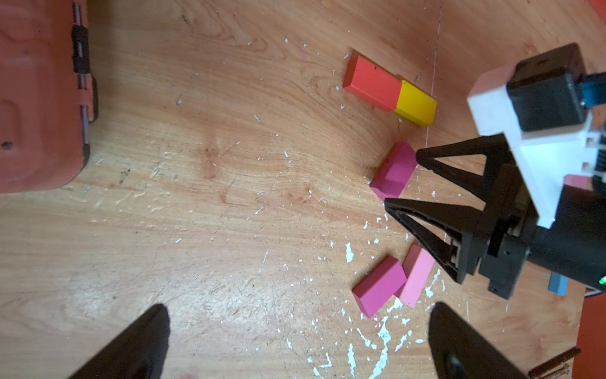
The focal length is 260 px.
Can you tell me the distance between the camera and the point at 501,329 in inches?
16.93

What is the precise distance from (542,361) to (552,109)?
0.58m

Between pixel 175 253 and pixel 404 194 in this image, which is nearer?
pixel 175 253

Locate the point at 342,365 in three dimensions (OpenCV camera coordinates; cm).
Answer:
(4.1, 17.3, 29.2)

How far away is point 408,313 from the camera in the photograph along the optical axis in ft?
1.08

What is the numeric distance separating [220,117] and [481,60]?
1.145 feet

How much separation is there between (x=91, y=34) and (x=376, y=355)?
0.38m

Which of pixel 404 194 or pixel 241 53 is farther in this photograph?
pixel 404 194

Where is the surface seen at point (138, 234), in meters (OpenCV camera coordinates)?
(-0.120, 0.030, 0.191)

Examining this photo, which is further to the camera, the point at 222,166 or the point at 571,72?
the point at 222,166

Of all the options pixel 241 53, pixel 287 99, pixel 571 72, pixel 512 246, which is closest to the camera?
pixel 571 72

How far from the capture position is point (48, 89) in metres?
0.12

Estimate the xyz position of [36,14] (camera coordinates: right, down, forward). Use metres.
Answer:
(-0.122, -0.074, 0.111)

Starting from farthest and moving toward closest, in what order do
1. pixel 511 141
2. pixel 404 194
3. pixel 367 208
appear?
1. pixel 404 194
2. pixel 367 208
3. pixel 511 141

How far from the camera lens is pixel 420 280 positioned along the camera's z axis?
310mm

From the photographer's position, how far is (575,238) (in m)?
0.17

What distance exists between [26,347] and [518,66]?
13.67 inches

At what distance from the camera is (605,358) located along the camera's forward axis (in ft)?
1.93

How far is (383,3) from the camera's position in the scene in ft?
0.86

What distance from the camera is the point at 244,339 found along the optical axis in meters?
0.24

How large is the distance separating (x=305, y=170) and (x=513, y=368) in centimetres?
19.1

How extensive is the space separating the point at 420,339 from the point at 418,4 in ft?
1.24

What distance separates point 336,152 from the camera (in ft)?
0.84
